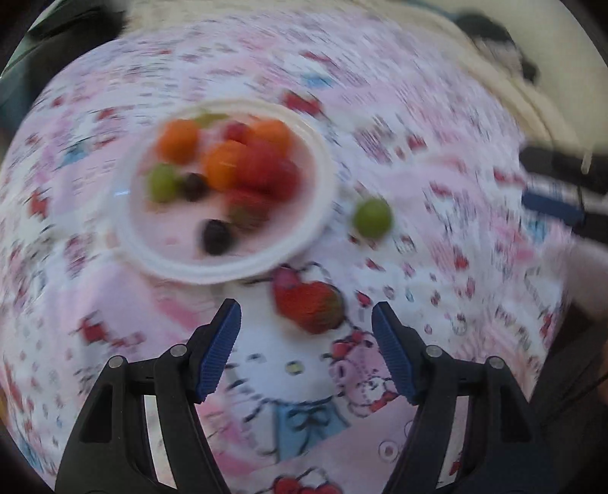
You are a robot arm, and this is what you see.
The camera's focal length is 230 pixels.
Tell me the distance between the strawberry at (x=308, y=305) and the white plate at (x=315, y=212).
Going straight from the strawberry at (x=308, y=305) to the white plate at (x=315, y=212) covers 0.068 meters.

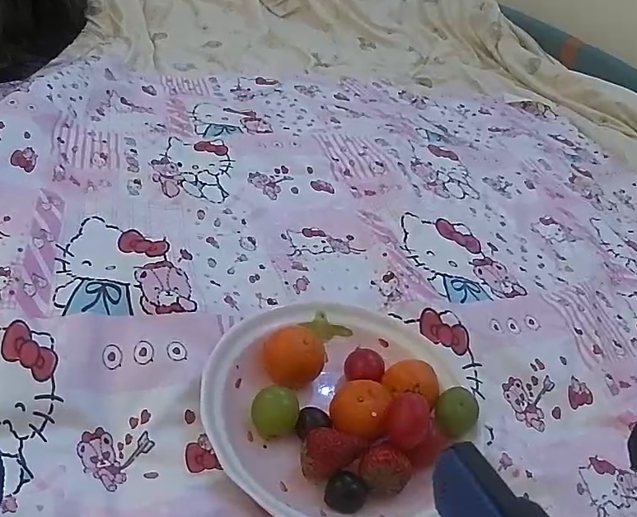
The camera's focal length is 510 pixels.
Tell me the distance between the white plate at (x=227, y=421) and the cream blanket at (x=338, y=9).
Going straight from the white plate at (x=227, y=421) to the cream blanket at (x=338, y=9) covers 1.293 meters.

